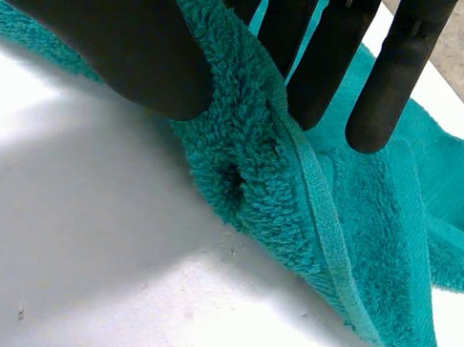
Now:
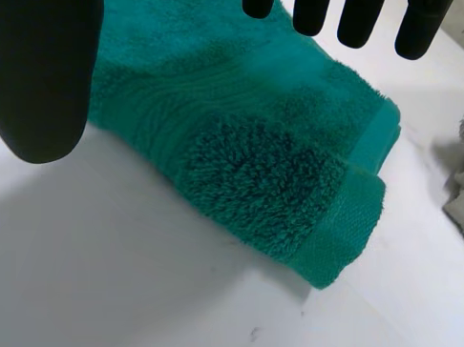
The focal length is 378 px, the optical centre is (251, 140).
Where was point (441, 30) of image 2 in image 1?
out of view
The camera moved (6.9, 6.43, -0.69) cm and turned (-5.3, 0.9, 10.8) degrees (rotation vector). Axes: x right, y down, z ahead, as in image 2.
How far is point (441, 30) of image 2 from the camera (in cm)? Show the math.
In image 1: out of view, so can't triangulate
Estimated depth ≈ 58.2 cm
